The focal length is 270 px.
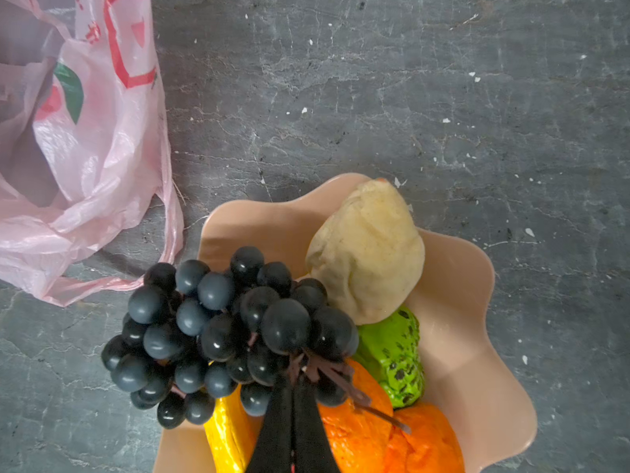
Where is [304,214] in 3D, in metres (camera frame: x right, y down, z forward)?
(-0.009, -0.016, 0.202)

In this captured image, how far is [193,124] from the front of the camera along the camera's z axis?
0.253 meters

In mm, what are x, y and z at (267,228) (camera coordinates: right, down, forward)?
(-38, -6, 201)

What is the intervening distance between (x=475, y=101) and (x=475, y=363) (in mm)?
226

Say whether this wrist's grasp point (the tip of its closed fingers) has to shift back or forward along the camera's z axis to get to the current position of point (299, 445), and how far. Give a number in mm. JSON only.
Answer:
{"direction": "back", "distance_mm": 28}

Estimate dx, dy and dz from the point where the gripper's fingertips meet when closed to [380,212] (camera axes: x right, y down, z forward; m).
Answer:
(0.042, -0.062, 0.046)

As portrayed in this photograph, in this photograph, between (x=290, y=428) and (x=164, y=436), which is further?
(x=164, y=436)

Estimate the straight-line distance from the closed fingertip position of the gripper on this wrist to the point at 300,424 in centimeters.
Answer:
2.2

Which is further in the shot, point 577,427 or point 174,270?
point 577,427

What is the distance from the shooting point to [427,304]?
0.209 meters

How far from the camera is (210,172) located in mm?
249

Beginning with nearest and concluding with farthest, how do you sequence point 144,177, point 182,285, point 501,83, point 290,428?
point 290,428
point 182,285
point 144,177
point 501,83

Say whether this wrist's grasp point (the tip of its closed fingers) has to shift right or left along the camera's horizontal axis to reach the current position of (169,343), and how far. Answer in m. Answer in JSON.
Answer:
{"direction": "left", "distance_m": 0.065}

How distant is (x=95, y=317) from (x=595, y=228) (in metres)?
0.464

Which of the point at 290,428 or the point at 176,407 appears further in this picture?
the point at 176,407

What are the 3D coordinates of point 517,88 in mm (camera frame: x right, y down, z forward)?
(197, -136, 277)

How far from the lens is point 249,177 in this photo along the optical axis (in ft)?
0.823

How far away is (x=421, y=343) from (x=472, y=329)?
0.125 ft

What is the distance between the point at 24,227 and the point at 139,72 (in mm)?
110

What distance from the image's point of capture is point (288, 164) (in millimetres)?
254

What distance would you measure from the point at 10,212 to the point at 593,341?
0.451 metres

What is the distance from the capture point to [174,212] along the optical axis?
8.75 inches

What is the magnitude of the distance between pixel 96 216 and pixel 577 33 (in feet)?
1.505

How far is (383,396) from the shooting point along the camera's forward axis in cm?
15.2

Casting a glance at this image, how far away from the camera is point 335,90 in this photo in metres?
0.266

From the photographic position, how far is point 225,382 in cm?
13.4

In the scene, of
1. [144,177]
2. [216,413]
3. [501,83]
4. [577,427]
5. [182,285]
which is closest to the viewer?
[182,285]
